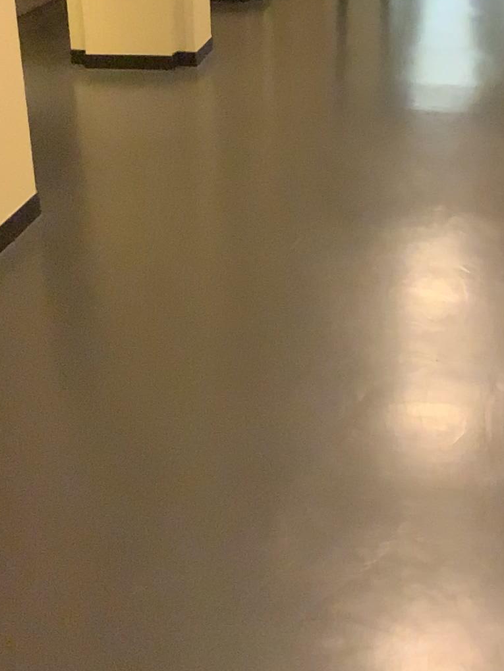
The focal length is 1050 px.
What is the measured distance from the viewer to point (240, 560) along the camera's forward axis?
220 cm

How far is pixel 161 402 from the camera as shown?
2.76 meters

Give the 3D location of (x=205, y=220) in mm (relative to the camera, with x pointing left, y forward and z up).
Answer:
(177, 3957, 441)

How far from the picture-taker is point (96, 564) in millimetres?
2193

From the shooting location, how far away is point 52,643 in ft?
6.55

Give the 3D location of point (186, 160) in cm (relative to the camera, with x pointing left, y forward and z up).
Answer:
(29, 460, 78)

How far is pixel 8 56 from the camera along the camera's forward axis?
369cm

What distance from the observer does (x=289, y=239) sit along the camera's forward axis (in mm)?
3763

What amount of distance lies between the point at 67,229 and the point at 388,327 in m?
1.39

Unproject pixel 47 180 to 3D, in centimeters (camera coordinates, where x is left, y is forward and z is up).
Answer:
(87, 441, 66)

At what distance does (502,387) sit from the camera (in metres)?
2.80

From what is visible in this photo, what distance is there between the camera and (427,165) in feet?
14.7

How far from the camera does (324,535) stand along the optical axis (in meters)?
2.27

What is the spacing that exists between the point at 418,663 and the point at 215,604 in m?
0.41
